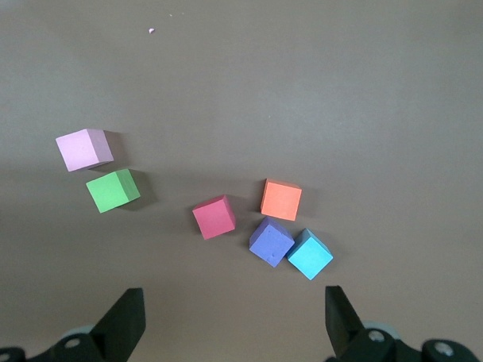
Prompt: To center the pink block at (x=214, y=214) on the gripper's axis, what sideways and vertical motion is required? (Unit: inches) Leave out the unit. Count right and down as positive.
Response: -2.3, 2.0

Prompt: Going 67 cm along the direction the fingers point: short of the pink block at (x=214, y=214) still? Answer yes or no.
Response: no

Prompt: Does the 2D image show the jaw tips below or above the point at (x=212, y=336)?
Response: above

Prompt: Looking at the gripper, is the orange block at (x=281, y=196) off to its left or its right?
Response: right

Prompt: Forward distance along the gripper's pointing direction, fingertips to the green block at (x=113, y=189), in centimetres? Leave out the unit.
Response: 38.1

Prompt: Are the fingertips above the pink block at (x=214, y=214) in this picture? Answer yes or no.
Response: no

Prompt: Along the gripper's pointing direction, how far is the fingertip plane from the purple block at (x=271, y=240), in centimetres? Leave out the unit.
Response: 38.1

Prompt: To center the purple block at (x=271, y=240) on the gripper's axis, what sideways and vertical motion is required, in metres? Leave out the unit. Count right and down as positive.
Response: 0.042, 0.098

